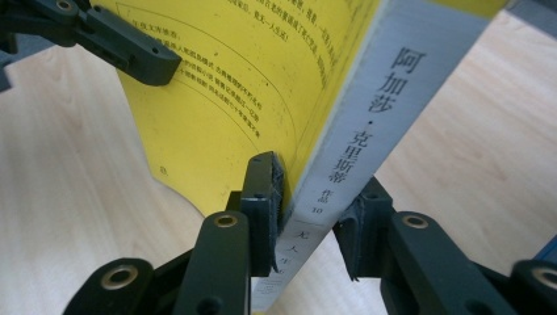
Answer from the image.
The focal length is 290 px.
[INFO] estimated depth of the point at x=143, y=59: 5 in
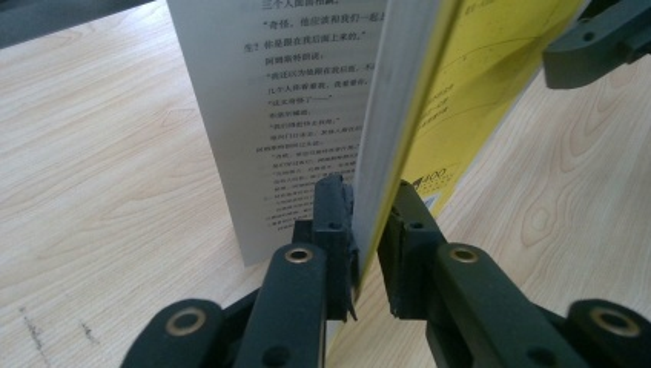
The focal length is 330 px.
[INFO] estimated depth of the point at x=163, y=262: 8 in
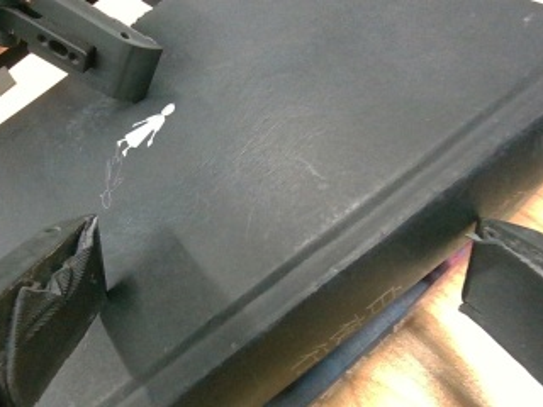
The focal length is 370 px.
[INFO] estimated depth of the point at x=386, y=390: 5 in
